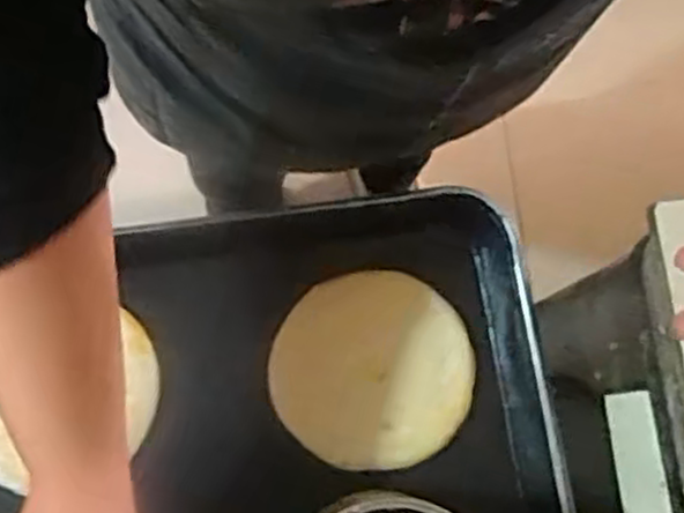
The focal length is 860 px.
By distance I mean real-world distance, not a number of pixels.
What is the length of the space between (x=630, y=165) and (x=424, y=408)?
107.9 cm

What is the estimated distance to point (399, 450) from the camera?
0.510 meters

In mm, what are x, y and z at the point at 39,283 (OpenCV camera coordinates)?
(-129, 12, 362)

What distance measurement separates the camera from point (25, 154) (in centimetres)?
33.8

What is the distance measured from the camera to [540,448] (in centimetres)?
49.8

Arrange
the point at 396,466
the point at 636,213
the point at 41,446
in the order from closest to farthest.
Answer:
the point at 41,446 < the point at 396,466 < the point at 636,213

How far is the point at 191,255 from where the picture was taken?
52.0 centimetres

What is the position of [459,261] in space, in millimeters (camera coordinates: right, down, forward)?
(70, 3, 521)

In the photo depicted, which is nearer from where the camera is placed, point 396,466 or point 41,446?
point 41,446

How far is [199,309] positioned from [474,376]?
0.564 ft

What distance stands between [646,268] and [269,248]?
0.713ft

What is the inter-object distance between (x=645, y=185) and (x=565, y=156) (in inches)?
5.75

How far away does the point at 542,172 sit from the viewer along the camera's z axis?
1542mm

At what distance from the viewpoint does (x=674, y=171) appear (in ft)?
4.686

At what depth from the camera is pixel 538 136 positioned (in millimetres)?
1551

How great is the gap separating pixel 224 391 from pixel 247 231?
0.323ft

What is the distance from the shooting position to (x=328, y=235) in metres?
0.530

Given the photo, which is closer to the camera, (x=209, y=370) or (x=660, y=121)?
(x=209, y=370)

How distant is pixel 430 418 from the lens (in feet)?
1.697

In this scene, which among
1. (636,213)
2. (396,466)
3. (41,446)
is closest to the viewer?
(41,446)

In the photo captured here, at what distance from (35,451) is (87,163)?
0.128 metres

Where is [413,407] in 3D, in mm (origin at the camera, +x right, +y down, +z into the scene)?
(42, 90, 515)
